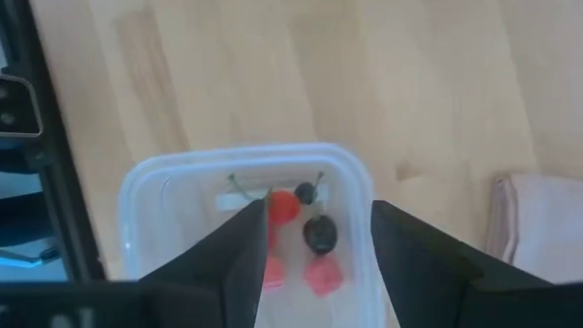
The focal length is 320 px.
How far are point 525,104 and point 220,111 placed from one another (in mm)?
210

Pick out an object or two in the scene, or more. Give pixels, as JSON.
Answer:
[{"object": "clear tupperware", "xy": [153, 188]}]

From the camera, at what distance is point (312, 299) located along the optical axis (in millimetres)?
231

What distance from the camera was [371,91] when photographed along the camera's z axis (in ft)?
0.73

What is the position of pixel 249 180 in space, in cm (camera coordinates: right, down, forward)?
(-3.0, 1.2, 23.3)

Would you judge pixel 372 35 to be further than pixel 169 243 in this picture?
No

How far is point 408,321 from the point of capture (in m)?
0.08

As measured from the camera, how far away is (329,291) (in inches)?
8.56

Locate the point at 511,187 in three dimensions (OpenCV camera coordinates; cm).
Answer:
(14.5, 1.6, 20.6)

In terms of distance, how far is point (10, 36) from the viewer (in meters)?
0.24

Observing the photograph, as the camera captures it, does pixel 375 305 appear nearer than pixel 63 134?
Yes

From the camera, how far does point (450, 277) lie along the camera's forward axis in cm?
6.1

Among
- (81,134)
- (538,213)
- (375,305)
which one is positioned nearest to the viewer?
(538,213)

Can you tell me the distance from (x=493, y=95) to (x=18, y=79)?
0.33 metres

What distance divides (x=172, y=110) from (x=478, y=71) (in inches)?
8.55

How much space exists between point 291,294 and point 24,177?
22.4 cm

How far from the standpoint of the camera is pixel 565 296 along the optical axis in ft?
0.12

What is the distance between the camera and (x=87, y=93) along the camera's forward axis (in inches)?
9.65
